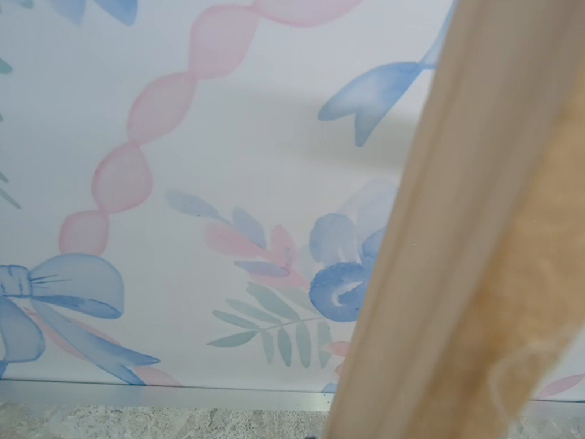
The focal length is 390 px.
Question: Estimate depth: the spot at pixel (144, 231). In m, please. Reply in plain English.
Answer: The camera is separated from the spot at pixel (144, 231) by 0.270 m.

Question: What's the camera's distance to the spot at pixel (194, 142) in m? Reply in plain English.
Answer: From the lens, the spot at pixel (194, 142) is about 0.231 m away.

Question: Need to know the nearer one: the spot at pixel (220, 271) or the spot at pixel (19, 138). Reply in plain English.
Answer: Between the spot at pixel (220, 271) and the spot at pixel (19, 138), the lens is nearest to the spot at pixel (19, 138).

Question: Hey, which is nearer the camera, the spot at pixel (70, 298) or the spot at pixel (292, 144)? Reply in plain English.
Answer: Comparing how far the spot at pixel (70, 298) and the spot at pixel (292, 144) are from the camera, the nearer is the spot at pixel (292, 144).

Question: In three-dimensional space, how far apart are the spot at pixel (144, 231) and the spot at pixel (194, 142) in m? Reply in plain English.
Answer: Measured in 3D, the distance from the spot at pixel (144, 231) to the spot at pixel (194, 142) is 0.073 m.

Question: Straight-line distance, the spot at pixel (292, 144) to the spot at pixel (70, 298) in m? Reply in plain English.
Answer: A string stretched from the spot at pixel (292, 144) to the spot at pixel (70, 298) would measure 0.200 m.

